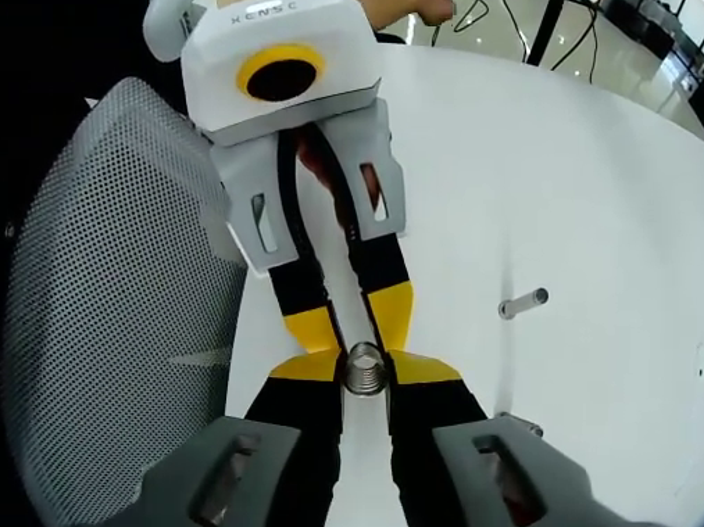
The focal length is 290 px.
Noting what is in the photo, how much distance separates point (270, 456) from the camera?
54 millimetres

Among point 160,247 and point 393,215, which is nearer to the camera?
point 393,215

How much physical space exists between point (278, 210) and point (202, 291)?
15.9cm

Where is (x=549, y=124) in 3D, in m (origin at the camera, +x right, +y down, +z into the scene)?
(0.267, -0.181, 0.299)

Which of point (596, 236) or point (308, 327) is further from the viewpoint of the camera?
point (596, 236)

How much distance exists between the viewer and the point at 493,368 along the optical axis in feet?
0.693

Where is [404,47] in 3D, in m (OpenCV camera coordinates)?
(0.081, -0.323, 0.354)

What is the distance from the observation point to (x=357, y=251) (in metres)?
0.136

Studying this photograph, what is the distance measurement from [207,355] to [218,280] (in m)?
0.071

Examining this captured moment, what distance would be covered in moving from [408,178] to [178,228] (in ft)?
0.712

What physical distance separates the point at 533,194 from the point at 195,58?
0.318 metres

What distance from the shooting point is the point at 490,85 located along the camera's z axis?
1.061 ft

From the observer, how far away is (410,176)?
27.9 cm

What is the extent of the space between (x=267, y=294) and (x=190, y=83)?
193 mm

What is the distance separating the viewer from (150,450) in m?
0.169

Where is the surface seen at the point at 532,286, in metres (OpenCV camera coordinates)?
(0.165, 0.024, 0.234)

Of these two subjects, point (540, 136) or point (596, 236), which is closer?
point (596, 236)

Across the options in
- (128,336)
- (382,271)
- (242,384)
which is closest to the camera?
(382,271)

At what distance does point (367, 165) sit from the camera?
0.125m

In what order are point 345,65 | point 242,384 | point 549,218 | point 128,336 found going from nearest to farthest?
point 345,65
point 128,336
point 242,384
point 549,218

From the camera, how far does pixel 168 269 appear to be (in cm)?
20.4

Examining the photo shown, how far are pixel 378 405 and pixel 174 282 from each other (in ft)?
0.614

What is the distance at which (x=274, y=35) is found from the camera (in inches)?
2.33
